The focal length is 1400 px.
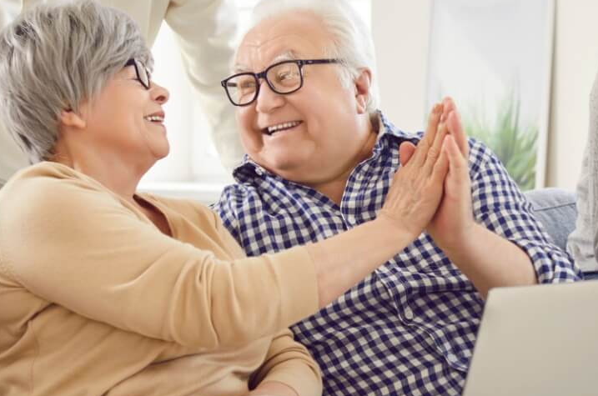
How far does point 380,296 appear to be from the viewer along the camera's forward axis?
2.12 meters

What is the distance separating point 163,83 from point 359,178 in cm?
396

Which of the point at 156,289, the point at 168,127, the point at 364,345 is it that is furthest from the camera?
the point at 168,127

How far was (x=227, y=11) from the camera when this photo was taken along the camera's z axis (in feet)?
10.0

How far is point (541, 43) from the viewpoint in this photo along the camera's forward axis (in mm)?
4264

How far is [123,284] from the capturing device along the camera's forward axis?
1701mm

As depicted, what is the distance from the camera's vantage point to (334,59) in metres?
2.22

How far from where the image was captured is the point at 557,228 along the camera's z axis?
2684 millimetres

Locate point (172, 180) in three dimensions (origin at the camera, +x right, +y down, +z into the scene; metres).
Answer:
(-0.53, -0.07, 5.96)

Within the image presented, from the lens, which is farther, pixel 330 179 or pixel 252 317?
pixel 330 179

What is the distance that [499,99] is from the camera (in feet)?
14.3

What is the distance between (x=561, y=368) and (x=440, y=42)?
293 centimetres

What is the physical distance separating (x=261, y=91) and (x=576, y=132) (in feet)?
7.17

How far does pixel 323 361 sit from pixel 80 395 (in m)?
0.46

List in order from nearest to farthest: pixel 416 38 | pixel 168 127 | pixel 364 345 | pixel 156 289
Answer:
1. pixel 156 289
2. pixel 364 345
3. pixel 416 38
4. pixel 168 127

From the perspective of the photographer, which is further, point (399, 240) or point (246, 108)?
point (246, 108)

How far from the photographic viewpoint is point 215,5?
3.02m

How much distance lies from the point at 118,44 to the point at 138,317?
411mm

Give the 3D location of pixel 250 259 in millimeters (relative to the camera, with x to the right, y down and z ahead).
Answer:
(-60, 77, 1755)

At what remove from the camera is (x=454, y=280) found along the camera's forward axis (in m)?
2.15

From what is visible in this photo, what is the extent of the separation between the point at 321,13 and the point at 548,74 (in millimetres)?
2119

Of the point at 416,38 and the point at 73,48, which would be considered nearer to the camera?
the point at 73,48

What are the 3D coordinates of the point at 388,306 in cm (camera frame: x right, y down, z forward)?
(14, 17, 213)
